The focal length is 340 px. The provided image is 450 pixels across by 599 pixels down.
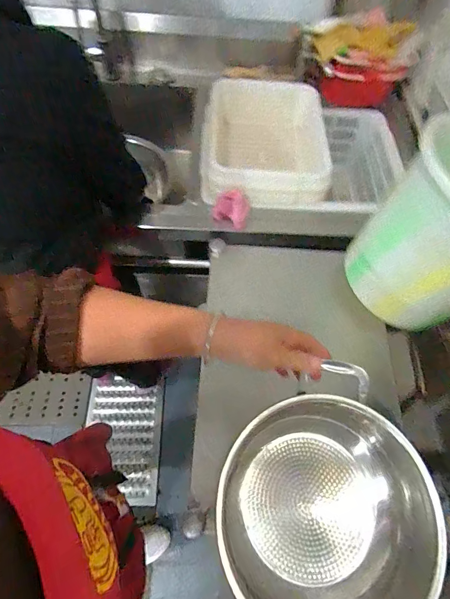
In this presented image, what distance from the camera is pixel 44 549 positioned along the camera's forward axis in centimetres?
25.6

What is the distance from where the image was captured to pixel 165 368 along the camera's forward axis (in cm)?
139.6

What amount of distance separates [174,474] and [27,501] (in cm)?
107.3

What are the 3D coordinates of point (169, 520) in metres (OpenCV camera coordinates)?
(-0.186, 0.745, 1.159)

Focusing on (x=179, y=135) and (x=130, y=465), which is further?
(x=130, y=465)

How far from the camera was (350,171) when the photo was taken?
3.779ft

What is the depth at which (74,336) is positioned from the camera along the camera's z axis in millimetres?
336

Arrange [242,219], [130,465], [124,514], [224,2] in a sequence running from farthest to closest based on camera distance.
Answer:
[130,465], [224,2], [242,219], [124,514]

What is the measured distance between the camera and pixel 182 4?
1037 millimetres

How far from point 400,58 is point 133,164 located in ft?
2.651

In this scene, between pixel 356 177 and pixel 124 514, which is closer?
pixel 124 514

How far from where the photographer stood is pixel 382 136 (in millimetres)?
1029

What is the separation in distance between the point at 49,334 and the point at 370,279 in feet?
1.846

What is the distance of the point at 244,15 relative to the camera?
3.528 ft

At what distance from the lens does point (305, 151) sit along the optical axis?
1.028 metres

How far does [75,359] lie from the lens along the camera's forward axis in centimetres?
35.2

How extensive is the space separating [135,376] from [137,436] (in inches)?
9.03

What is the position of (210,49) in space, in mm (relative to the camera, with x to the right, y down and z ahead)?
(-46, -812, 1117)

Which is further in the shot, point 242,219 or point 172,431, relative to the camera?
point 172,431

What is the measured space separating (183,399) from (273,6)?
4.459ft

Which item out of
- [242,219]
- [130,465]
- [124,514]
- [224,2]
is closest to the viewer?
[124,514]

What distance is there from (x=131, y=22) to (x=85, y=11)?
4.91 inches

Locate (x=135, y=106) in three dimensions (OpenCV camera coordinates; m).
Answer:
(-0.286, -0.617, 1.095)
